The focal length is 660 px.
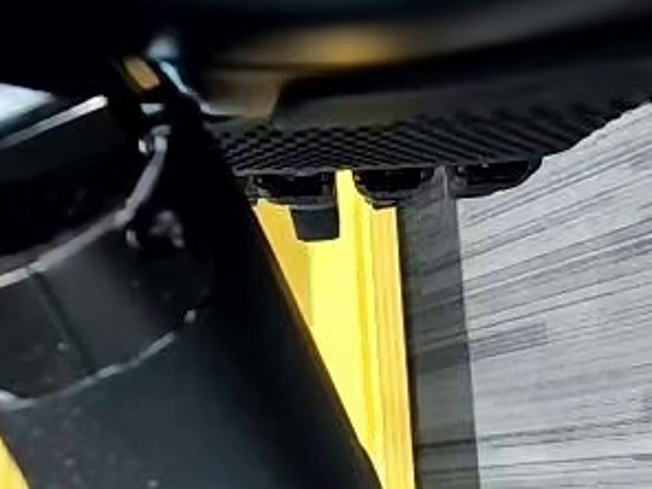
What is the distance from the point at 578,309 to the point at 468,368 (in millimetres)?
159

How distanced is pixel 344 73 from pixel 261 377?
1.12 inches

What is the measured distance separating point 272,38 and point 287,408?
0.033 metres

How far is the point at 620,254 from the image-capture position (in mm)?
736

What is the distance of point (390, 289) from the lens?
0.706m

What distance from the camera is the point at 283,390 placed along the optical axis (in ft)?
0.209

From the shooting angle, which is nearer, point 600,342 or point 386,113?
point 386,113

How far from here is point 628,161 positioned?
75.9 cm

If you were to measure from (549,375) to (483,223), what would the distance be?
22.3cm

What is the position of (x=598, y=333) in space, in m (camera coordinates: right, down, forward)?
(0.302, 0.100, 0.732)

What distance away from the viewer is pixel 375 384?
654 millimetres

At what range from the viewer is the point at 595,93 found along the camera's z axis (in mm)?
65

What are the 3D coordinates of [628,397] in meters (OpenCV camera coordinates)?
(0.322, 0.163, 0.690)

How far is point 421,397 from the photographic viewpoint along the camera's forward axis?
0.880m

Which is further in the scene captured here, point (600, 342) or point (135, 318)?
point (600, 342)

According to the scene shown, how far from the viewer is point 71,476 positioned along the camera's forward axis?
0.195ft

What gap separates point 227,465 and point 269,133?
3.6 cm

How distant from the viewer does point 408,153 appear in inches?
3.25

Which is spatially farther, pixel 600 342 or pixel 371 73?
pixel 600 342

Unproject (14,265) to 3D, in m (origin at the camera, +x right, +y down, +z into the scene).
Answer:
(-0.026, 0.002, 0.055)
